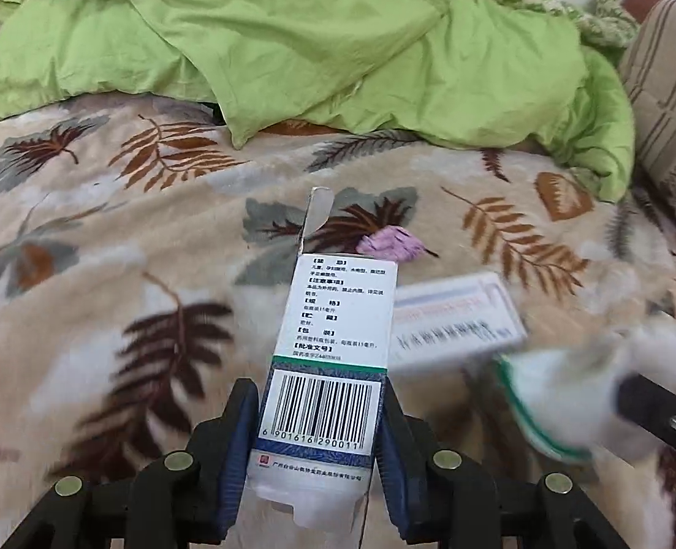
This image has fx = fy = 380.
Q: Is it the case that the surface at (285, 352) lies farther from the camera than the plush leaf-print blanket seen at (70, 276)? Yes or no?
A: no
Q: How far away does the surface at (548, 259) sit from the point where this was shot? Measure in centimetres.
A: 31.6 centimetres
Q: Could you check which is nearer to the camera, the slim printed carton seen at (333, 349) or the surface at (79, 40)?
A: the slim printed carton seen at (333, 349)
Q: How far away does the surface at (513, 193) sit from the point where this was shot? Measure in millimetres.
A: 403 millimetres
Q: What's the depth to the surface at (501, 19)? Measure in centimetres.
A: 45.3 centimetres
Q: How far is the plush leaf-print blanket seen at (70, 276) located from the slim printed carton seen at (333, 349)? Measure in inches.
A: 7.3 inches
